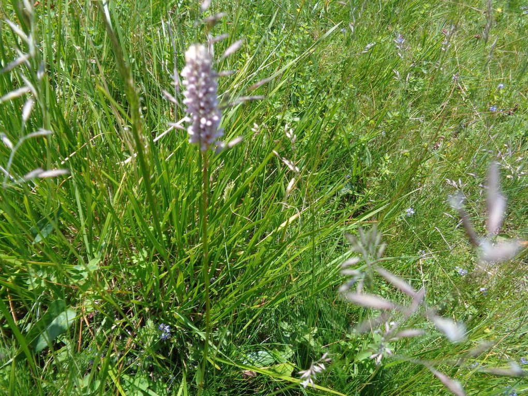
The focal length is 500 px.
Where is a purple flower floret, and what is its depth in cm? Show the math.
Pixel: (202, 98)
Edges: (196, 44), (206, 150)
Apparent span = √((206 - 196)² + (150 - 44)²) = 106 px
Physical span ≈ 4.3 cm
Distance from the camera = focal length × physical span / apparent span = 500 × 4.3 / 106 = 20.3 cm
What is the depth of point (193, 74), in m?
0.201
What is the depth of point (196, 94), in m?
0.200
